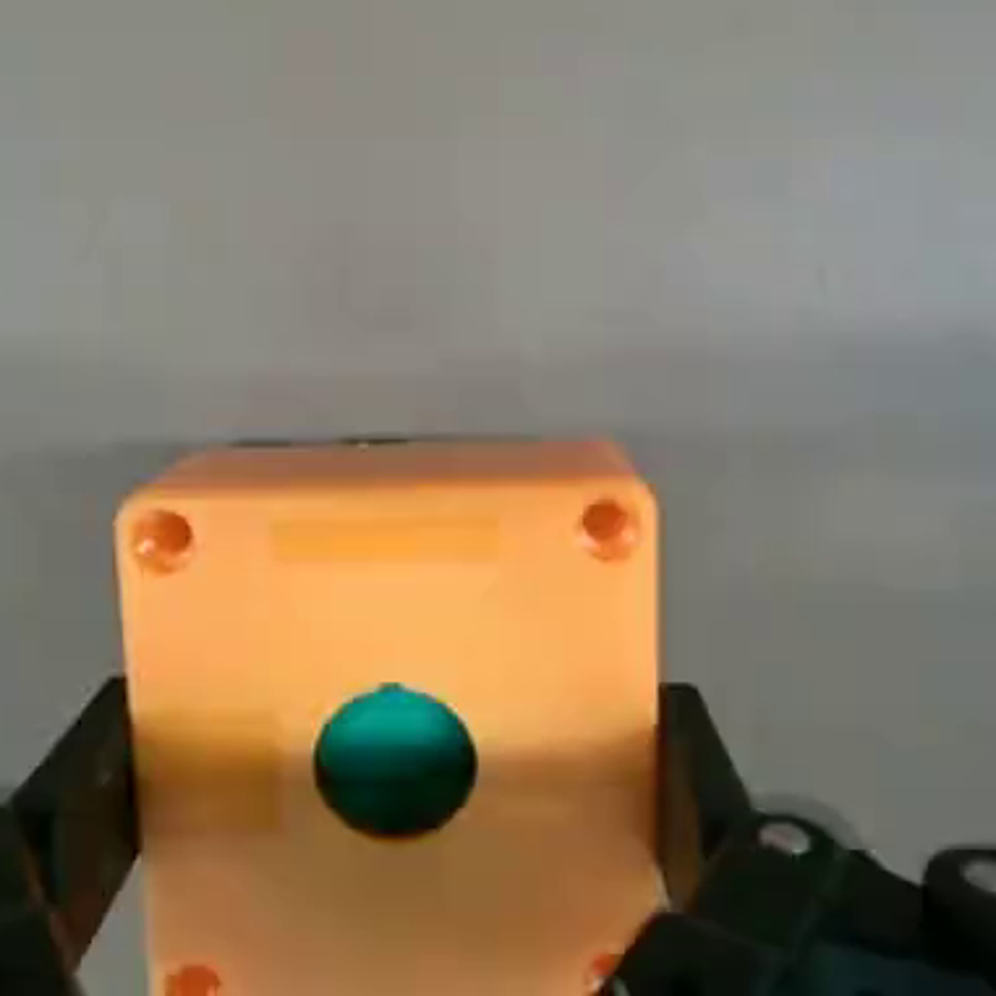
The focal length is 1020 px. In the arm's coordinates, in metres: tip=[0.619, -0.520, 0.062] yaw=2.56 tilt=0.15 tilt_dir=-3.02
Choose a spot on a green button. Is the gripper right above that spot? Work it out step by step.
Green button: at (393, 759)
Going straight down, the gripper lands at: (408, 711)
Offset right in the picture: about -0.003 m
Offset up in the picture: about -0.001 m
Picture right, in the arm's axes = (cos(yaw), sin(yaw)) = (cos(2.56), sin(2.56)) = (-0.836, 0.549)
Picture up, in the arm's axes = (-sin(yaw), cos(yaw)) = (-0.549, -0.836)
Move = offset right * picture right + offset up * picture up = -0.003 * (-0.836, 0.549) + (-0.001) * (-0.549, -0.836) = (0.003, -0.001) m
New position = tip + move = (0.619, -0.520) + (0.003, -0.001) = (0.622, -0.521) m
Distance to move = sqrt(0.003^2 + (-0.001)^2) = 0.003 m
Lined up (within 0.02 m)? 0.003 < 0.02, so yes
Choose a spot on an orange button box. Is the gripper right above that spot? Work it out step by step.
Orange button box: at (388, 602)
Going straight down, the gripper lands at: (408, 711)
Offset right in the picture: about -0.003 m
Offset up in the picture: about 0.022 m
Picture right, in the arm's axes = (cos(yaw), sin(yaw)) = (cos(2.56), sin(2.56)) = (-0.836, 0.549)
Picture up, in the arm's axes = (-sin(yaw), cos(yaw)) = (-0.549, -0.836)
Move = offset right * picture right + offset up * picture up = -0.003 * (-0.836, 0.549) + 0.022 * (-0.549, -0.836) = (-0.010, -0.020) m
New position = tip + move = (0.619, -0.520) + (-0.010, -0.020) = (0.609, -0.540) m
Distance to move = sqrt((-0.010)^2 + (-0.020)^2) = 0.022 m
Lined up (within 0.02 m)? 0.022 >= 0.02, so no
